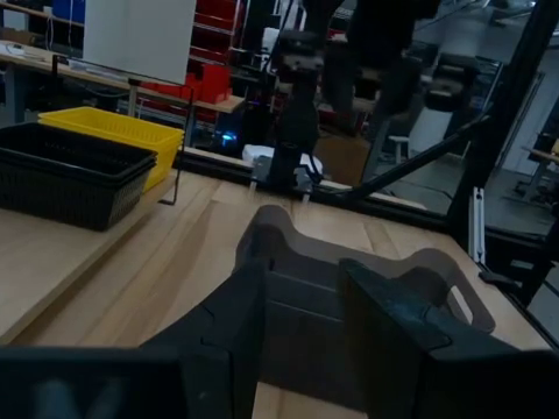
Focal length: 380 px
lateral correction for the black basket at column 54, row 174: Left by 21.1 cm.
fingertips to the black basket at column 54, row 174 along approach axis: 23.6 cm.
